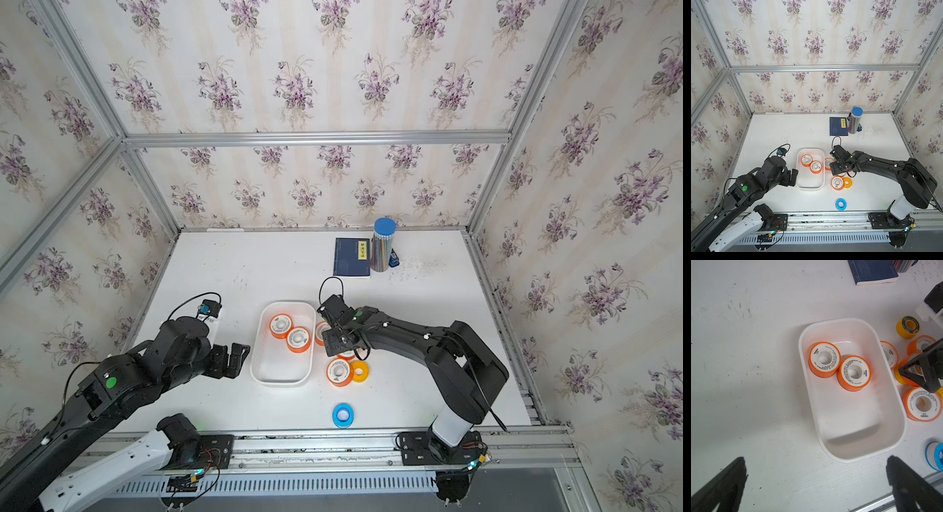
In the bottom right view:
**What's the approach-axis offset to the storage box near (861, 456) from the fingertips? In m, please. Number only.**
0.091

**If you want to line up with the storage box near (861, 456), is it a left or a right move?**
right

